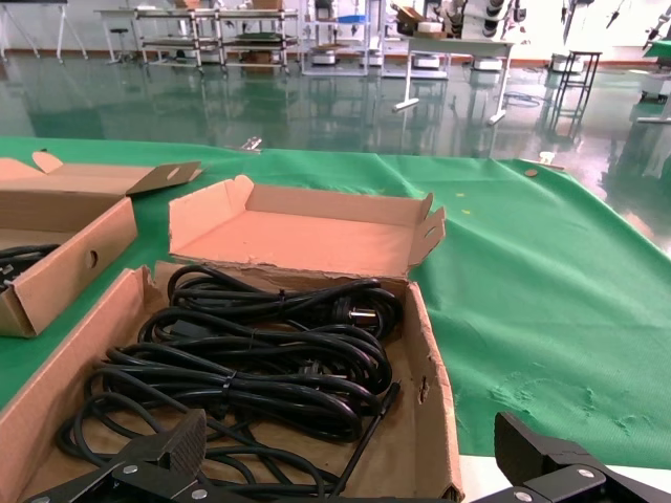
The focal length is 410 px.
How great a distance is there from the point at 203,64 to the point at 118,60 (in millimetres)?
1037

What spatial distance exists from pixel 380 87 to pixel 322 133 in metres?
1.314

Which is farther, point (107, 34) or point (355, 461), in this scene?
point (107, 34)

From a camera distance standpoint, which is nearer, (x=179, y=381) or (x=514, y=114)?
(x=179, y=381)

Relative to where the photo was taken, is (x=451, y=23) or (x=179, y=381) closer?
(x=179, y=381)

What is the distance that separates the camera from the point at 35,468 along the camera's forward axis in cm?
24.2

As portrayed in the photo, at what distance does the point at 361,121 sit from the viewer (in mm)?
3124

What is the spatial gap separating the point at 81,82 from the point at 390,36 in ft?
10.406

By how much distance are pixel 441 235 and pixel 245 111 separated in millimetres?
3306

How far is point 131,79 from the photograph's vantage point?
420.7 centimetres

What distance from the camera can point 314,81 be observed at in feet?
13.508

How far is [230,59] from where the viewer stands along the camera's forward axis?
4534mm

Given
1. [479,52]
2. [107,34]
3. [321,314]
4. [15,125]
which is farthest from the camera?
[107,34]

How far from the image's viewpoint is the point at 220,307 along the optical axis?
33.4 centimetres

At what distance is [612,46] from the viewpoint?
383.0 centimetres

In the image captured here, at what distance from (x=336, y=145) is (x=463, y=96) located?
5.120ft

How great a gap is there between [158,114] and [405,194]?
3275 mm

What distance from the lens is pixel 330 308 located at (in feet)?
1.075

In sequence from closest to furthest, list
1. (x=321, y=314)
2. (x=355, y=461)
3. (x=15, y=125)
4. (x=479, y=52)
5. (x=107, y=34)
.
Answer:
(x=355, y=461), (x=321, y=314), (x=479, y=52), (x=15, y=125), (x=107, y=34)

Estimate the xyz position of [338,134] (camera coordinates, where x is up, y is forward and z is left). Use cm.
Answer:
(83.7, 290.2, -0.5)

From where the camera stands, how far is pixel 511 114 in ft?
10.543

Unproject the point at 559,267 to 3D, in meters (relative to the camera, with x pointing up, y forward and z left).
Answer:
(-0.015, 0.430, -0.234)

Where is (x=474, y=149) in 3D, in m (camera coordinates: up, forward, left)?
(0.669, 2.640, -0.883)
